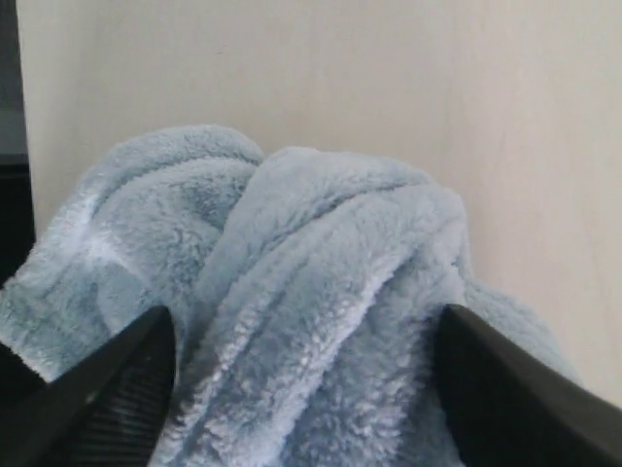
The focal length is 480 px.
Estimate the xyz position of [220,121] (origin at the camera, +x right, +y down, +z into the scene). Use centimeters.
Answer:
(-3.9, -4.1, 20.6)

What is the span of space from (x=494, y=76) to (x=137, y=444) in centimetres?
19.9

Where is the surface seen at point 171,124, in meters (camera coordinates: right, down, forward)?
(-0.059, -0.039, 0.205)

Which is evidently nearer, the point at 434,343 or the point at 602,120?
the point at 434,343

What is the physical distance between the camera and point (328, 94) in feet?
0.69

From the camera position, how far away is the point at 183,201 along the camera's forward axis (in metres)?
0.15

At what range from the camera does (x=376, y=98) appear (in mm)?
213

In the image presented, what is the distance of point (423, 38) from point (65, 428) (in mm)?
203

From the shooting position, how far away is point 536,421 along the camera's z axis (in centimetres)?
7.5

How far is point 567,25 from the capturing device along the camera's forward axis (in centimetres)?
22.0

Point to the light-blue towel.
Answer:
(311, 281)

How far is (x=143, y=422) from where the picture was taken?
0.10 m

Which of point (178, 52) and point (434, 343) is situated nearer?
point (434, 343)

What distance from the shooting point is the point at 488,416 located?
0.09 m

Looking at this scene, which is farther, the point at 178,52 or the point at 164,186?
the point at 178,52

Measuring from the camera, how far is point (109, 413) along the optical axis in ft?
0.27

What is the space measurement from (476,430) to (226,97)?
0.16m
